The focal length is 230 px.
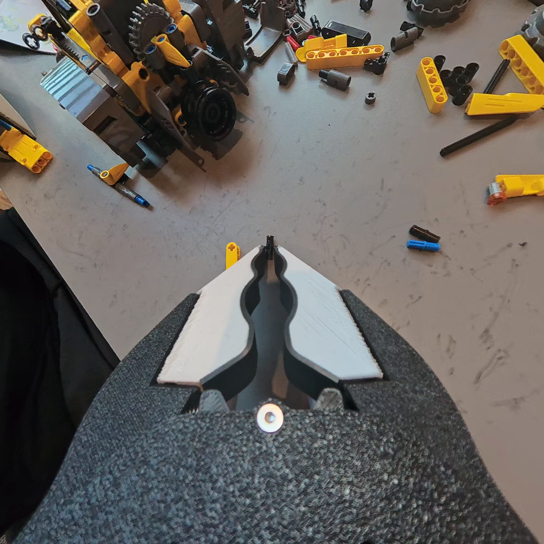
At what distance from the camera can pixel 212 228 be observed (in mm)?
167

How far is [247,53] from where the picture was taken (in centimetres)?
18.8

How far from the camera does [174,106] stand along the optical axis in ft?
0.510

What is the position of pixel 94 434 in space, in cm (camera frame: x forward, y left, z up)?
(5.2, 4.0, -3.7)

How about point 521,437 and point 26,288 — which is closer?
point 521,437

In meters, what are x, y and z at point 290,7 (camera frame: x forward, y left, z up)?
(0.184, -0.015, 0.213)

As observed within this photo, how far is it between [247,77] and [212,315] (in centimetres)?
21.0

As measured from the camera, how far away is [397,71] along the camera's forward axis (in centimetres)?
16.8

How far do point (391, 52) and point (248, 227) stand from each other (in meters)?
0.171

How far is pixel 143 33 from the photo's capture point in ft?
0.400

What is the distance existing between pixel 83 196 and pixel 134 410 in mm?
215

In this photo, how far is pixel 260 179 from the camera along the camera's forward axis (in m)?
0.169

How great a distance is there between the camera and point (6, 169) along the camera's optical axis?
22.2 cm

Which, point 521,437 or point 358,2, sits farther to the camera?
point 358,2

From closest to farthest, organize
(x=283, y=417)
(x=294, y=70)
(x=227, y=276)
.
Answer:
1. (x=283, y=417)
2. (x=227, y=276)
3. (x=294, y=70)

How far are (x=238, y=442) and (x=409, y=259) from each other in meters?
0.135

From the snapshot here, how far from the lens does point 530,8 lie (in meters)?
0.159
